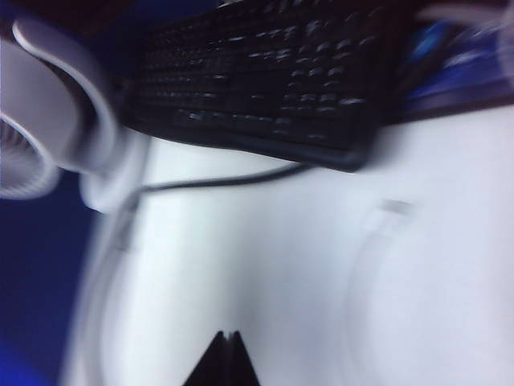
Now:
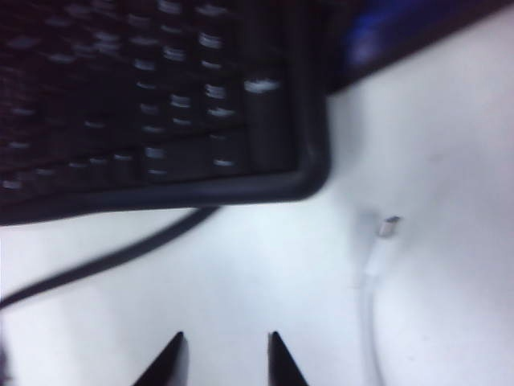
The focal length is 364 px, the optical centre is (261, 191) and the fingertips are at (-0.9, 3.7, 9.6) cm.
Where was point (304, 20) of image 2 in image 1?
[386, 77]
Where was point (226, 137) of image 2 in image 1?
[321, 123]
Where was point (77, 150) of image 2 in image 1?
[241, 108]
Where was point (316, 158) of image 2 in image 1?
[358, 151]
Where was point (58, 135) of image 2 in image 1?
[234, 97]
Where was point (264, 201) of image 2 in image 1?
[326, 166]
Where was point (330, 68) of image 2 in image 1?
[393, 109]
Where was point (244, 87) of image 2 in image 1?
[340, 101]
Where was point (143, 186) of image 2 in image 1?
[265, 138]
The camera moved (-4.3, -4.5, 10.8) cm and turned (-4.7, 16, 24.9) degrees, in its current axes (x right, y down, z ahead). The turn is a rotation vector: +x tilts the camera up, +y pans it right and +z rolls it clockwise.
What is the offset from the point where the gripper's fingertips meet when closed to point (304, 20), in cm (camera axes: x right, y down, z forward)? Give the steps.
Match in image 1: (386, 77)
Lens distortion: small
With the camera's turn undone = (386, 77) rotated by (4.7, -16, -24.9) degrees = (220, 28)
Disparity in x = 220 - 304 = -84 px
Pixels from centre = 220 - 261 = -41 px
Depth = (focal length * move right - pixels from centre * move ahead) / disparity = (364 * (-4.3) - (-41) * 10.8) / (-84) = (-1565.2 - (-442.8)) / (-84) = -1122.4 / (-84) = 13.4 cm
Right of the camera = (x - centre x) * depth / focal length = (304 - 261) * 13.4 / 364 = 1.6 cm
Down from the camera = (y - centre y) * depth / focal length = (20 - 191) * 13.4 / 364 = -6.3 cm
From the fingertips = (right, down, depth) - fingertips = (1.6, -6.3, 13.4) - (-0.9, 3.7, 9.6) = (2.5, -10.0, 3.8) cm
Between the fingers? no
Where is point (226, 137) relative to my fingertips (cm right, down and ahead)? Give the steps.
Match in image 1: (321, 123)
Lens distortion: small
With the camera's turn undone = (321, 123) rotated by (4.7, -16, -24.9) degrees = (180, 94)
Disparity in x = 180 - 226 = -46 px
Pixels from centre = 180 - 261 = -81 px
Depth = (focal length * move right - pixels from centre * move ahead) / disparity = (364 * (-4.3) - (-81) * 10.8) / (-46) = (-1565.2 - (-874.8)) / (-46) = -690.4 / (-46) = 15.0 cm
Right of the camera = (x - centre x) * depth / focal length = (226 - 261) * 15.0 / 364 = -1.4 cm
Down from the camera = (y - centre y) * depth / focal length = (137 - 191) * 15.0 / 364 = -2.2 cm
From the fingertips = (right, down, depth) - fingertips = (-1.4, -2.2, 15.0) - (-0.9, 3.7, 9.6) = (-0.5, -5.9, 5.4) cm
Between the fingers? no
